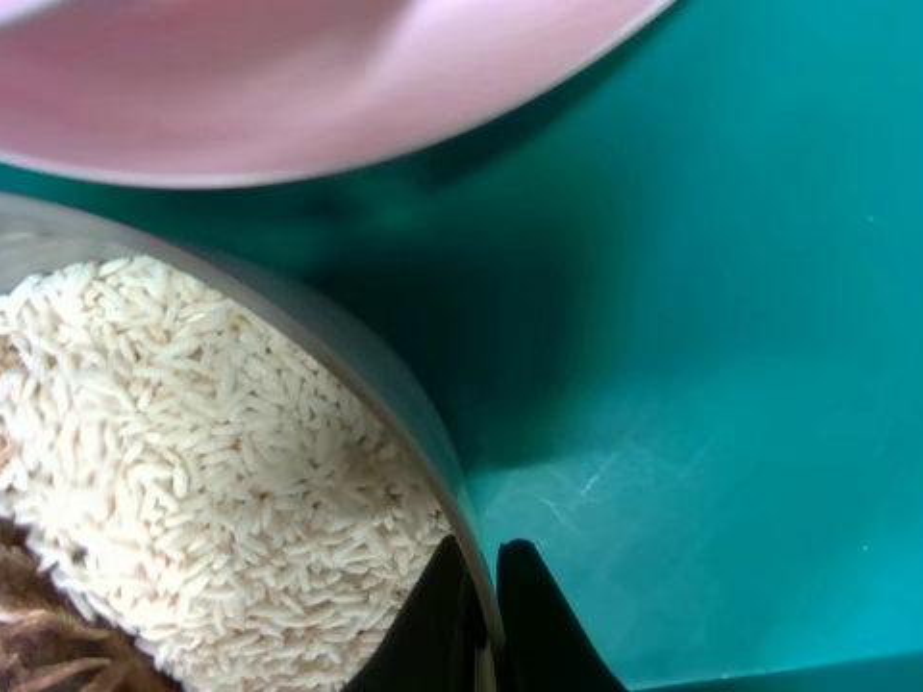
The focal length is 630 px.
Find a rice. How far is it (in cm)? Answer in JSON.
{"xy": [212, 489], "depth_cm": 9.9}
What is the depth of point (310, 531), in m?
0.101
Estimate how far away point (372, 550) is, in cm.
10.2
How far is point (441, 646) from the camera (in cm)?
6.2
